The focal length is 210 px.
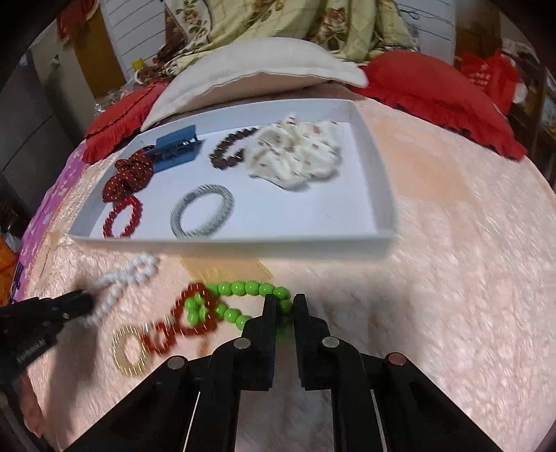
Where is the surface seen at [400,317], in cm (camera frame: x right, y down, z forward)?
(7.4, 4.3, 11.2)

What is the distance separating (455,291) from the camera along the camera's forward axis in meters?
0.11

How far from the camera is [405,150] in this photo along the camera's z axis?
0.19 m

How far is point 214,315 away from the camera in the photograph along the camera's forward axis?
12.9 cm

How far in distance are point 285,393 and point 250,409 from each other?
0.077 feet

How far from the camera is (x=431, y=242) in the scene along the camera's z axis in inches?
5.29

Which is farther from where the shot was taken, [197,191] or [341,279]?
[197,191]

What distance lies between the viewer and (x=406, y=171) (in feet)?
0.58

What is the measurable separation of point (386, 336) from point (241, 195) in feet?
0.52

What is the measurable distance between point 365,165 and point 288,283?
5.23 inches

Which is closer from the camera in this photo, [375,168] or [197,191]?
[375,168]

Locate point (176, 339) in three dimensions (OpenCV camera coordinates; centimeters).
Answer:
(-7.1, 6.3, 12.4)

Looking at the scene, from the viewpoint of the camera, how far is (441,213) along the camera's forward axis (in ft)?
0.48

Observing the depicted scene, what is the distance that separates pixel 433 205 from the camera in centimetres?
15.1

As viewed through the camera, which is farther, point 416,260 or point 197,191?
point 197,191

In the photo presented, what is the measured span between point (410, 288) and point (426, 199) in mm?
90

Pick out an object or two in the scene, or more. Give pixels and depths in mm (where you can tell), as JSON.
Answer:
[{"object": "blue clip", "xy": [177, 148], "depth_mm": 225}, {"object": "white tray", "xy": [375, 181], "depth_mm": 156}, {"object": "grey bangle", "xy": [203, 210]}, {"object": "green beads", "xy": [240, 289], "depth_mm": 134}, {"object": "red bracelet", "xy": [180, 311]}, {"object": "scrunchie", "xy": [299, 156], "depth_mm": 163}]

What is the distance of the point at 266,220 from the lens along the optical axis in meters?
0.16
